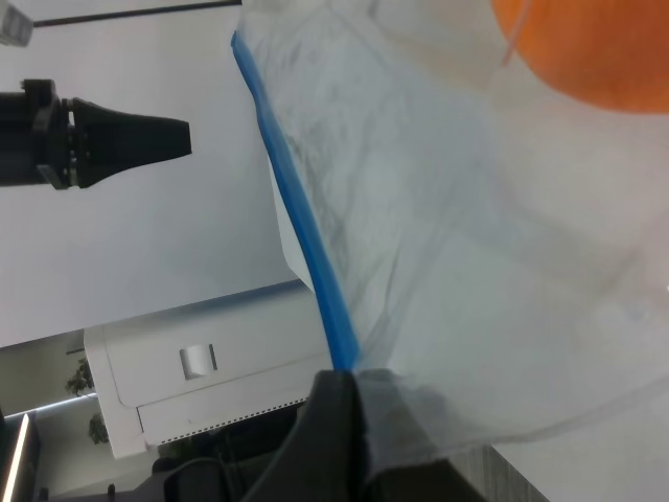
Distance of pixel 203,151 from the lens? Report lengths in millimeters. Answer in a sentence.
Along the camera's viewing axis, pixel 203,151 is 816mm out.

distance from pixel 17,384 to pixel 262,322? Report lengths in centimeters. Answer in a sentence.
The Euclidean distance from pixel 17,384 to pixel 262,322 measures 239.0cm.

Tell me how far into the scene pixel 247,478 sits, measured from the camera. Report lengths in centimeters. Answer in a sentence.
The depth of pixel 247,478 is 55.8cm.

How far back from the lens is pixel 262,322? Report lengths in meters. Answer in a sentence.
The range from the camera to pixel 262,322 is 1.382m.

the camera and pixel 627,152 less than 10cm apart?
No.

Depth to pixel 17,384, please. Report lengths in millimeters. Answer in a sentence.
Along the camera's viewing axis, pixel 17,384 is 3221mm out.

